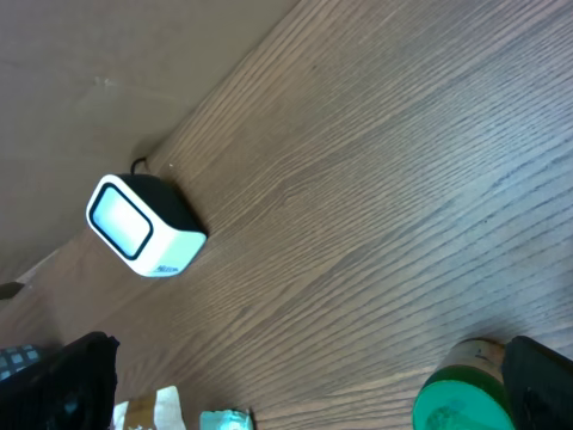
Operator: what correction lines the end effector up with the green-lidded jar at x=461, y=401? horizontal and vertical
(in inches) Round it.
Robot: right by 4 inches, down by 5 inches
Operator: How far ahead, along the approach direction, is the green-lidded jar at x=461, y=401 from the gripper fingers (inches)? Round it.
Robot: 4 inches
